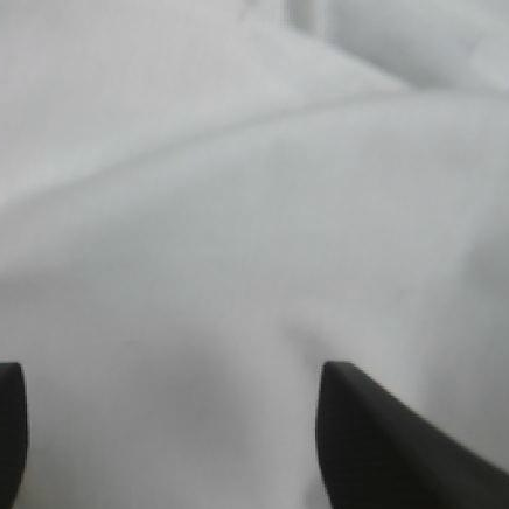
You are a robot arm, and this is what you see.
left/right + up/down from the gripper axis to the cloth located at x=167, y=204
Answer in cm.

Left by 0.2 centimetres, up by 2.6 centimetres

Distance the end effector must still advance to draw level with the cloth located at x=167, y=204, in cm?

5.7 centimetres

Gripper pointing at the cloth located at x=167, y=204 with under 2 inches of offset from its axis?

Yes

